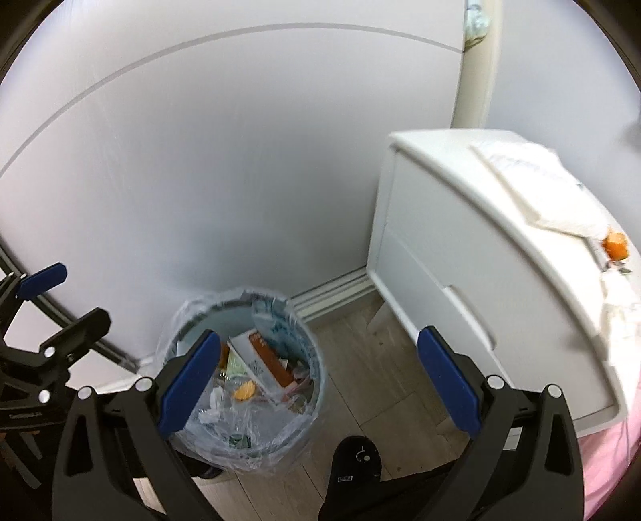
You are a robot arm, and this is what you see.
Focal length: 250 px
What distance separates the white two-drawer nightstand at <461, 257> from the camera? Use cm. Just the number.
22
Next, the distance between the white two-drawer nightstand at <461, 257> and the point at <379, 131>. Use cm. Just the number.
26
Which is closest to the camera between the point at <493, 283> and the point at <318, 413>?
point at <493, 283>
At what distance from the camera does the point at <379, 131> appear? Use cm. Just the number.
36
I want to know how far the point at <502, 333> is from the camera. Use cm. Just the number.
19
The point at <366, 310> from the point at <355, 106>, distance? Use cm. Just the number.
53
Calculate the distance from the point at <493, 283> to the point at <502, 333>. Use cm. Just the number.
6
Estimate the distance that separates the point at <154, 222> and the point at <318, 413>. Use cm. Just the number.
33
